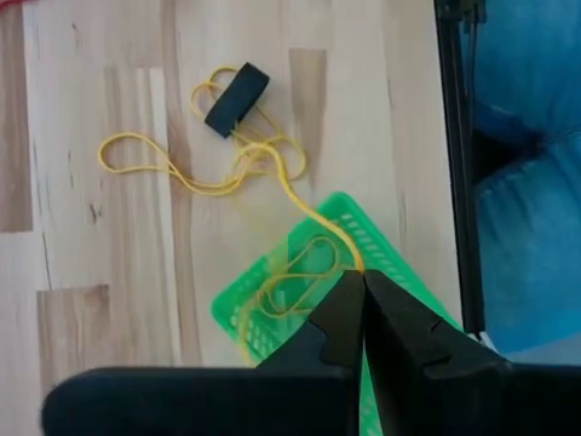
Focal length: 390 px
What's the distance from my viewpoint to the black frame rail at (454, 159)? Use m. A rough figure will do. 0.33 m
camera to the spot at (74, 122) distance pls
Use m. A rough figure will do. 0.28 m
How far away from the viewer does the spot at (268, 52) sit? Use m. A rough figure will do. 0.31 m
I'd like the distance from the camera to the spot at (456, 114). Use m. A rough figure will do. 0.33 m
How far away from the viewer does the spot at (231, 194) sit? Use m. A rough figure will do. 0.30 m
